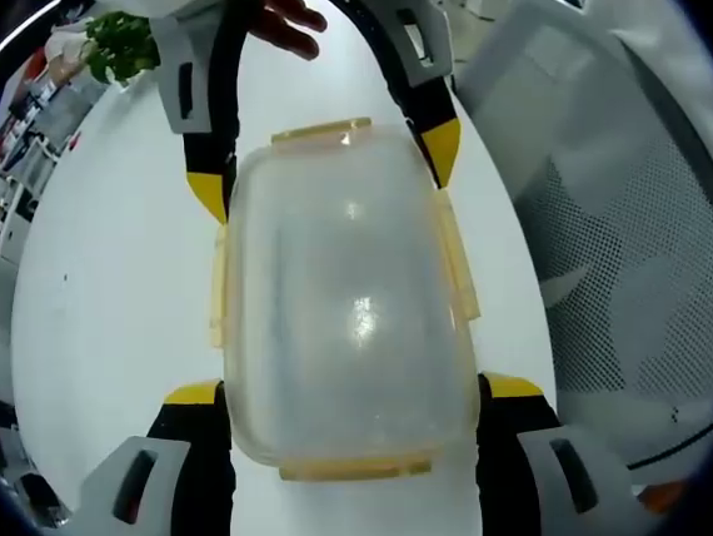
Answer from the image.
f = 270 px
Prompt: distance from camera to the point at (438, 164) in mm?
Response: 129

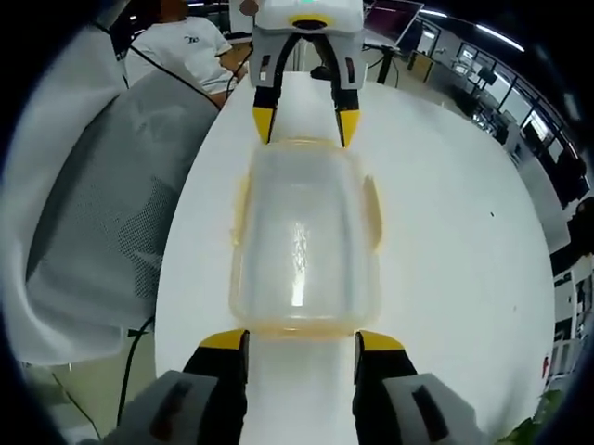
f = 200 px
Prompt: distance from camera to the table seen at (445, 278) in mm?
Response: 206

